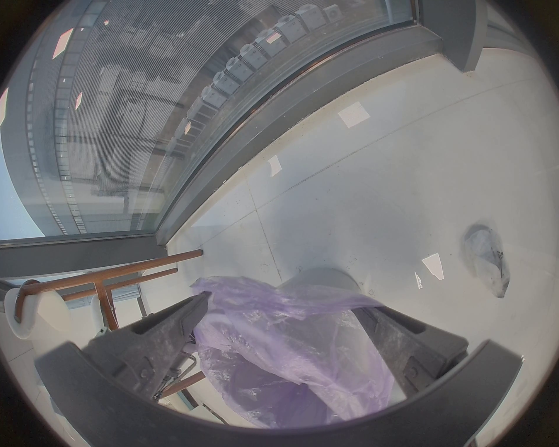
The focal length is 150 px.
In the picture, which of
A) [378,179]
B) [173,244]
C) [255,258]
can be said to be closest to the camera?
[378,179]

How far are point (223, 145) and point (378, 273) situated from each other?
1.552 ft

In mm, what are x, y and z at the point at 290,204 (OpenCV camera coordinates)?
(24, -43, 339)

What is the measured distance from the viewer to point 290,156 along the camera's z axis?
33.0cm

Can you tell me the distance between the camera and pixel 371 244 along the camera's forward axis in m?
0.261

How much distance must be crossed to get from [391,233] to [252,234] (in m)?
0.320

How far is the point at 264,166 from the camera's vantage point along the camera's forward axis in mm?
368

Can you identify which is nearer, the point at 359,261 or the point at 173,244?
the point at 359,261

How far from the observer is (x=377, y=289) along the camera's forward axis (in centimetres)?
25.6

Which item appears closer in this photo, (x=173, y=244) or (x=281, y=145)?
(x=281, y=145)

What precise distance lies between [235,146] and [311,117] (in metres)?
0.195

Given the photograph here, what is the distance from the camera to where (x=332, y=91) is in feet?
0.801

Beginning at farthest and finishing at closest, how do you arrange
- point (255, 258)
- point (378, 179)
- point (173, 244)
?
point (173, 244) > point (255, 258) > point (378, 179)

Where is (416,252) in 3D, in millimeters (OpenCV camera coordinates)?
(250, 52, 217)

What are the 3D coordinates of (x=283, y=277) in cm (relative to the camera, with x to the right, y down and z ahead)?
(0.9, 13.1, 36.0)

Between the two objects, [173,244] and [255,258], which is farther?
[173,244]

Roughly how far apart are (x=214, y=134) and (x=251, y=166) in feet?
0.460

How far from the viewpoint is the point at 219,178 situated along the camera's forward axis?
418 millimetres

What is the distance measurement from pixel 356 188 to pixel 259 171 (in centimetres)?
23.6

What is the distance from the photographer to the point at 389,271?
0.244 m

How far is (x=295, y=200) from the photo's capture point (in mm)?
332

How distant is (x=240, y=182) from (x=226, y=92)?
0.231m

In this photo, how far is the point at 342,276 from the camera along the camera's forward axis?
0.935ft
